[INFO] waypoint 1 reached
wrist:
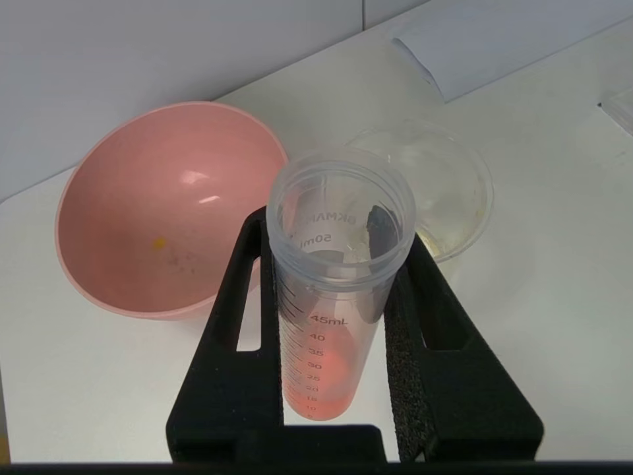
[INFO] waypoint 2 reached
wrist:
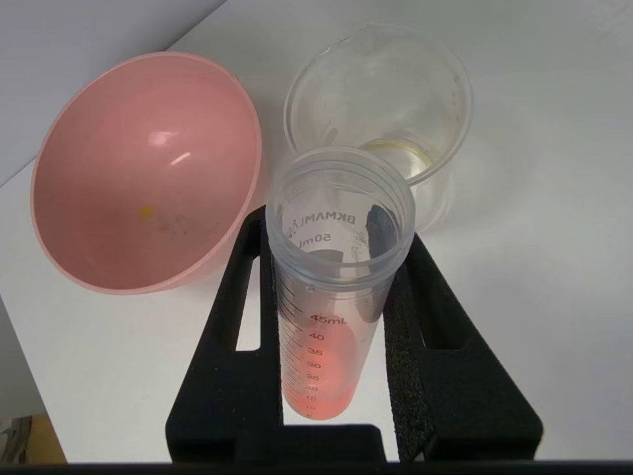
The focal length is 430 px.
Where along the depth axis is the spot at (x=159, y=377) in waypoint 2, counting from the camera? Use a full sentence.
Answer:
From the lens, the spot at (x=159, y=377) in waypoint 2 is about 286mm away.
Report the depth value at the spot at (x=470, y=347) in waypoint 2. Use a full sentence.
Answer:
The estimated depth of the spot at (x=470, y=347) in waypoint 2 from the camera is 79mm.
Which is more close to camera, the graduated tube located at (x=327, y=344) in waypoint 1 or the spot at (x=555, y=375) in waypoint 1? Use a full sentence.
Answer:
Between the graduated tube located at (x=327, y=344) in waypoint 1 and the spot at (x=555, y=375) in waypoint 1, the one closer to the camera is the graduated tube located at (x=327, y=344) in waypoint 1.
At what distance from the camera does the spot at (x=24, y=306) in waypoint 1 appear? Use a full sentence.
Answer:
Along the camera's viewing axis, the spot at (x=24, y=306) in waypoint 1 is 314mm out.
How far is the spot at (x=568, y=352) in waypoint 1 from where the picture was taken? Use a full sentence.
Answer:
Relative to the camera, the spot at (x=568, y=352) in waypoint 1 sits at a depth of 267mm.
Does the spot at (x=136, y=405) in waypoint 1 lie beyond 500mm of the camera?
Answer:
Nope
